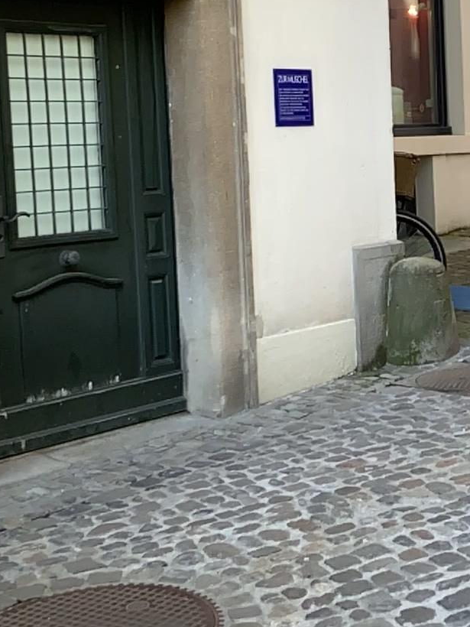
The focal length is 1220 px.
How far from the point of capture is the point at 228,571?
374cm

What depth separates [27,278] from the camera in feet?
16.5

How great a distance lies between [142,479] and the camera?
15.6ft

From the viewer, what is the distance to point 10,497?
4665 millimetres
